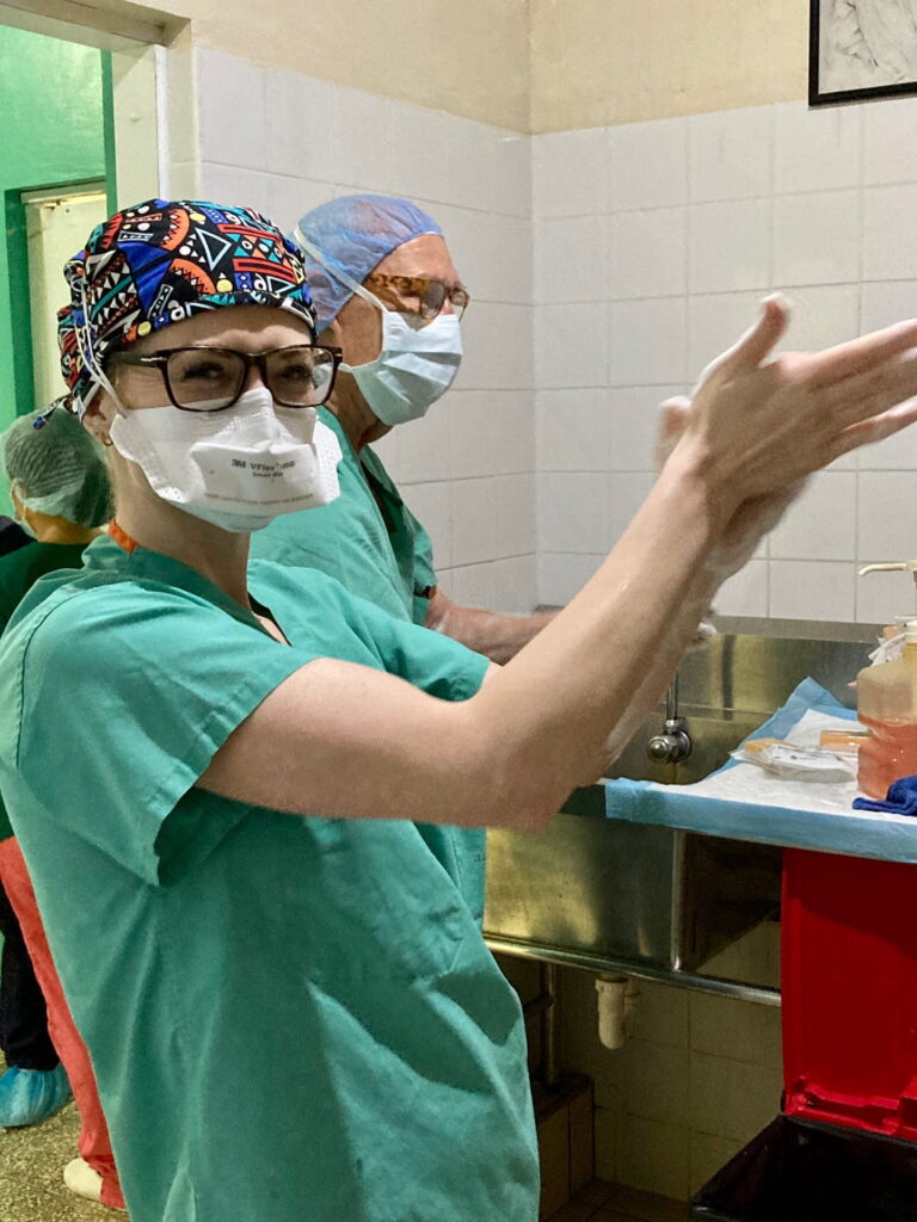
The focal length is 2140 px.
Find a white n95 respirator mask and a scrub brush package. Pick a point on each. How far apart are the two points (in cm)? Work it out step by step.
White n95 respirator mask: pixel (234, 458), depth ≈ 127.7 cm
Scrub brush package: pixel (795, 760), depth ≈ 182.4 cm
Difference across the image ≈ 47.5 cm
Depth difference = 182.4 - 127.7 = 54.7 cm
Total distance = √(difference across the image² + depth difference²) = √(47.5² + 54.7²) = 72.4 cm
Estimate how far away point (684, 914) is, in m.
1.888
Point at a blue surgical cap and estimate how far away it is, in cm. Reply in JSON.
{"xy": [355, 244], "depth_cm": 177.1}
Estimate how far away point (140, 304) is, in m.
1.258
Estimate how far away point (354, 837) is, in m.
1.280
